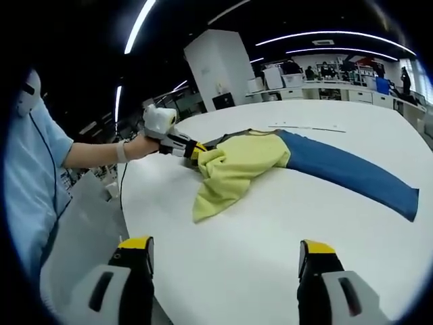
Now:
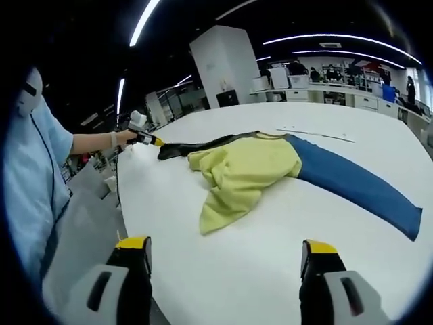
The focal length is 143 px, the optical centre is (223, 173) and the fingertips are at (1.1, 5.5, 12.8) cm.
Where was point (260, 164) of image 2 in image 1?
[251, 157]
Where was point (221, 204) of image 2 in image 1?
[212, 193]
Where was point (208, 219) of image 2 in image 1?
[200, 207]
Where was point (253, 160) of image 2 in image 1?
[244, 154]
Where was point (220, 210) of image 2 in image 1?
[211, 199]
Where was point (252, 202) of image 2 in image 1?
[241, 190]
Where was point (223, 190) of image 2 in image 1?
[213, 179]
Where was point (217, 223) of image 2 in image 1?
[208, 211]
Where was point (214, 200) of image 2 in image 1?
[205, 190]
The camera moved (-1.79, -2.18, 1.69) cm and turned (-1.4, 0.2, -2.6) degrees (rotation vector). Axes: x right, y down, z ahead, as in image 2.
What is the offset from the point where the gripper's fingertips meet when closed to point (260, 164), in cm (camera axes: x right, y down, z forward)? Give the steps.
Match in image 1: (251, 157)
Lens distortion: small
With the camera's turn undone = (251, 157) rotated by (1.4, -0.2, 2.6) degrees = (251, 155)
Parallax in x = 251 − 260 = -9 px, too small to triangulate
Estimated depth ≈ 31.0 cm
Right of the camera ≈ 8.2 cm
Down from the camera ≈ -2.0 cm
From the fingertips = (right, down, depth) − fingertips = (8.2, -2.0, 31.0) − (1.1, 5.5, 12.8) = (7.1, -7.5, 18.2) cm
Between the fingers? no
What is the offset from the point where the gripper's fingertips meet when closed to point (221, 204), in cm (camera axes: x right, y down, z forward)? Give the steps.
Match in image 1: (212, 193)
Lens distortion: small
With the camera's turn undone = (212, 193) rotated by (1.4, -0.2, 2.6) degrees = (211, 189)
Parallax in y = 189 − 204 = -15 px
Pixels from centre = 189 − 173 = 16 px
Depth = (focal length × move down − pixels from centre × move ahead) ÷ parallax = (143 × (-2.18) − 16 × 1.69) ÷ (-15) = (-311.74 − 27.04) ÷ (-15) = -338.78 ÷ (-15) = 22.6 cm
Right of the camera ≈ -0.4 cm
Down from the camera ≈ 5.1 cm
From the fingertips = (right, down, depth) − fingertips = (-0.4, 5.1, 22.6) − (1.1, 5.5, 12.8) = (-1.5, -0.4, 9.8) cm
Between the fingers? no
